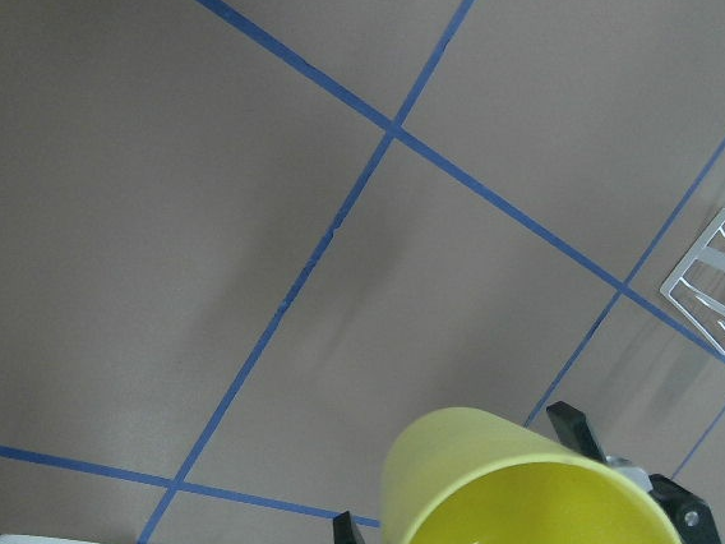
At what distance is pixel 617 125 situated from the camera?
626 millimetres

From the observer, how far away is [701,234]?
0.759 meters

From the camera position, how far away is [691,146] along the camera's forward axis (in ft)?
2.253

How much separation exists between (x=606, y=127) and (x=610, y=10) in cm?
11.3

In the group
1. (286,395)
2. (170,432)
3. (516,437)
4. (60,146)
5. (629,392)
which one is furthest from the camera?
(629,392)

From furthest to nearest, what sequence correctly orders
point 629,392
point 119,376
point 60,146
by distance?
point 629,392 > point 119,376 > point 60,146

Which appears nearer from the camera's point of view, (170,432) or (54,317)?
(54,317)

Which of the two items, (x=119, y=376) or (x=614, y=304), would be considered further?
(x=614, y=304)

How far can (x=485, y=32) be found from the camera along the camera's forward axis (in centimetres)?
51.8

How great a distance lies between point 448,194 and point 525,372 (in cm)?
27.2

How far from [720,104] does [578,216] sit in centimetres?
21.4

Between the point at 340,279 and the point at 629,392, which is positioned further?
the point at 629,392

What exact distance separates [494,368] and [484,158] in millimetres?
256

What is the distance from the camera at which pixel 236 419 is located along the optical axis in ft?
1.866

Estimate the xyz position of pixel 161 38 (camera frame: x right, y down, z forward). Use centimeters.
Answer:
(-14.1, -16.4, 41.3)

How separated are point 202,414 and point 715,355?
2.469 feet

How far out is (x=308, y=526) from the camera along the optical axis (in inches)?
26.37

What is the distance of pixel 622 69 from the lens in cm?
59.9

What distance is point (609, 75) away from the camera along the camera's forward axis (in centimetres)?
59.6

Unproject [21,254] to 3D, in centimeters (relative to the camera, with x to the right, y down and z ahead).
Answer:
(-25.1, -1.3, 42.9)

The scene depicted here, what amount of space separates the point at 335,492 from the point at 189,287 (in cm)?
31.1

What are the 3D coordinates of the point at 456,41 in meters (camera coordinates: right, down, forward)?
(0.080, -0.197, 0.510)

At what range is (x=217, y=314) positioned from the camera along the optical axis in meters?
0.516
